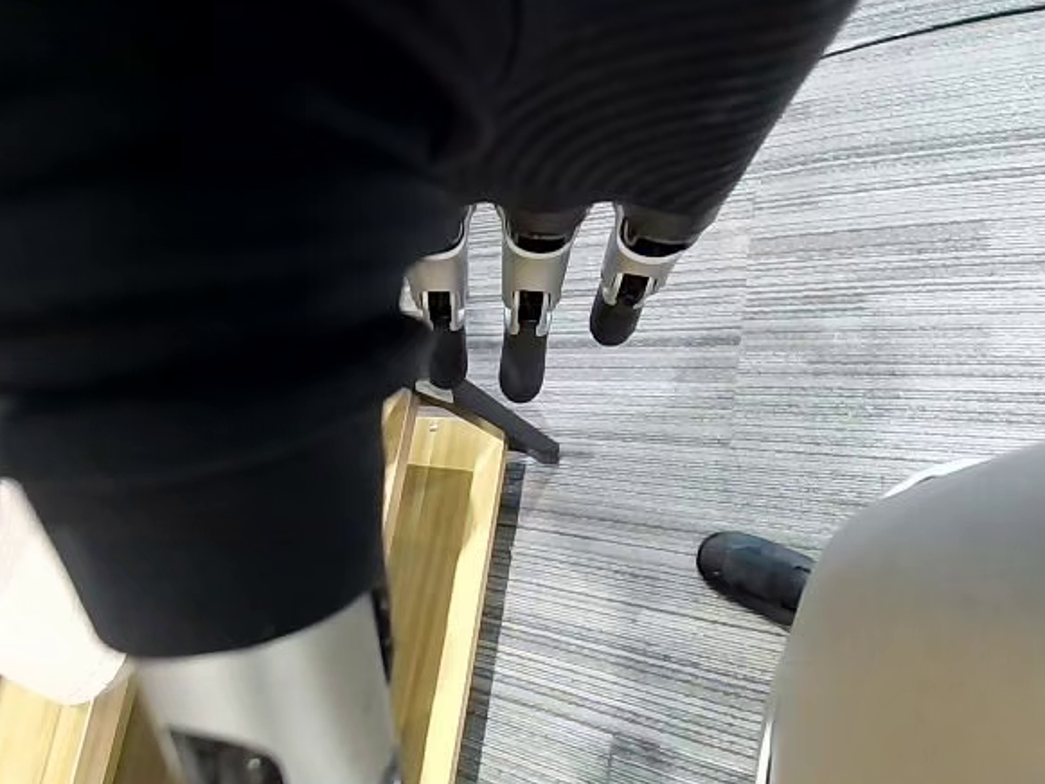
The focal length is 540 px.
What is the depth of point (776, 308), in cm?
56.5
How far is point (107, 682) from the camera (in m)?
0.20
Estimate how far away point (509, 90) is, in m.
0.06
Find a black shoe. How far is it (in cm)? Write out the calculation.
Location: (763, 576)
Edge pixels: (739, 603), (763, 539)
Size in pixels = √((763 − 739)² + (603 − 539)²) = 68 px
True size ≈ 6.4 cm
Distance = focal length × true size / size in pixels = 540 × 6.4 / 68 = 50.8 cm
